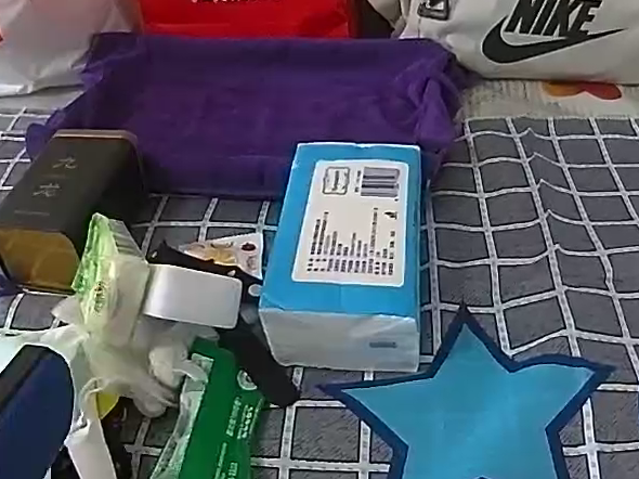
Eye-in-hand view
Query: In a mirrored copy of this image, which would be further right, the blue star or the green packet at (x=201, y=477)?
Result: the green packet
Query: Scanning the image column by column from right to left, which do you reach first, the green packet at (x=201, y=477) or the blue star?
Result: the blue star
